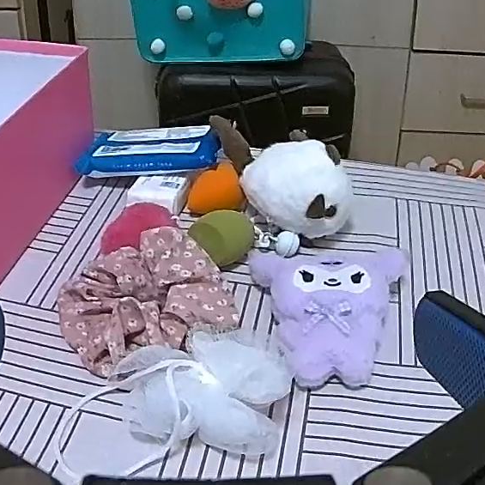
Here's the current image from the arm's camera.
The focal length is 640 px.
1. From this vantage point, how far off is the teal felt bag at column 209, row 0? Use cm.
103.9
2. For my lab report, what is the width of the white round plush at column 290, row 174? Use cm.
7.9
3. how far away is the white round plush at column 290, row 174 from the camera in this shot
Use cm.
44.6
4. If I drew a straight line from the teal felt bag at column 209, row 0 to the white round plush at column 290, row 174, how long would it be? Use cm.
65.5
